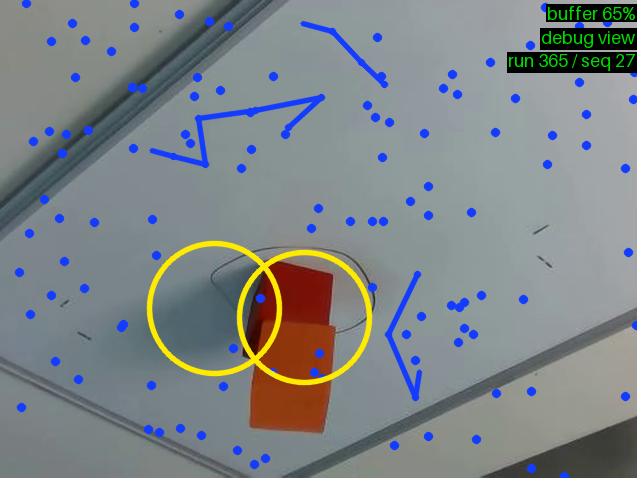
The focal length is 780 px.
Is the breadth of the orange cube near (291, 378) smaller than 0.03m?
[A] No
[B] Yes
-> [A] No
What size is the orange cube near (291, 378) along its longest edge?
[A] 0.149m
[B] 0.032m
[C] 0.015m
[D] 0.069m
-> [D] 0.069m
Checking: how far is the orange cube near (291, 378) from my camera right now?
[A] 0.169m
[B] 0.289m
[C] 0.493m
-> [C] 0.493m
